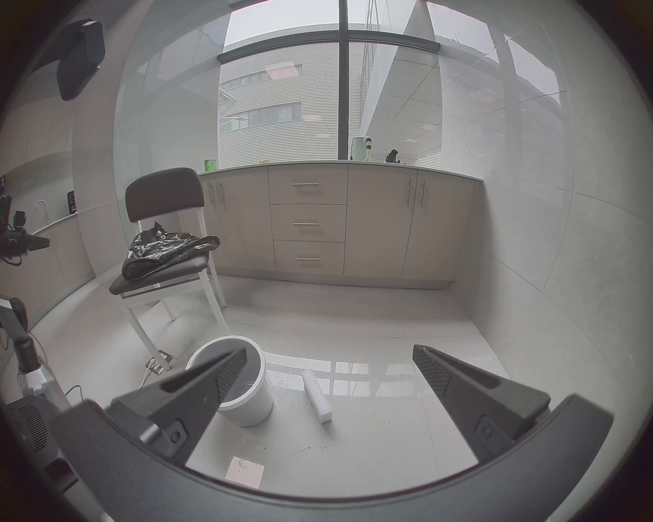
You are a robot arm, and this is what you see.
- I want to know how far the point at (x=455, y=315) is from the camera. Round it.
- The depth is 90 centimeters.
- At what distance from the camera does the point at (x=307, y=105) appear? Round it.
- It's roughly 115 centimeters from the lens.
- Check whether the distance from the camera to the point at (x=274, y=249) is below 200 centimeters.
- Yes
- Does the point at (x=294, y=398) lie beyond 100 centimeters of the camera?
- No
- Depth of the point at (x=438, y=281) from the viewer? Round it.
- Maybe 111 centimeters.
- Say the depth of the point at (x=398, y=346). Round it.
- 74 centimeters.
